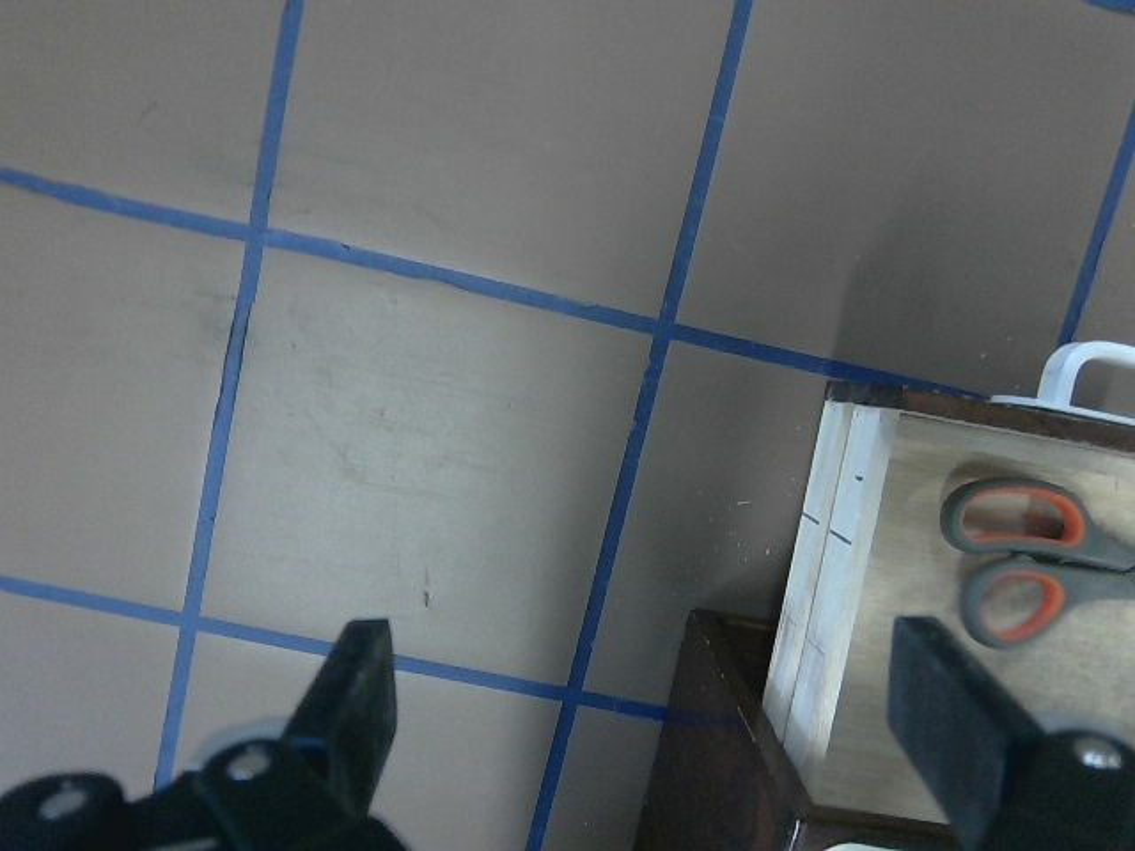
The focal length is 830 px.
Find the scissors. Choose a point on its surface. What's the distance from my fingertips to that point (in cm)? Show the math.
Where the fingertips would meet: at (641, 625), depth ≈ 15.9 cm
Scissors: at (1066, 562), depth ≈ 39.2 cm
Forward = object depth - fingertip depth = 39.2 - 15.9 = 23.3 cm
Right of the fingertips ≈ 21.9 cm
Down from the fingertips ≈ 2.7 cm
Straight-line distance = √(forward² + right² + down²) = √(23.3² + 21.9² + 2.7²) = 32.1 cm
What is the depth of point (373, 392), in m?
0.483
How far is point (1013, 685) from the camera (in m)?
0.399
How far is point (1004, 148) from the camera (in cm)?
47.9
